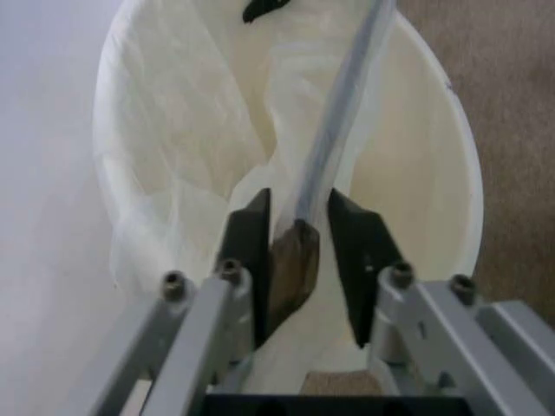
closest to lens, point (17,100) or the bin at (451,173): bin at (451,173)
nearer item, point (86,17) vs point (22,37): point (22,37)
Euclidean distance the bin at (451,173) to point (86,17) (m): 0.45
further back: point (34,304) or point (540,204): point (540,204)
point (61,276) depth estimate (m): 0.36
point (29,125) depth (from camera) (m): 0.33
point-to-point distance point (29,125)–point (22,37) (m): 0.07
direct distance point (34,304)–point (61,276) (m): 0.03
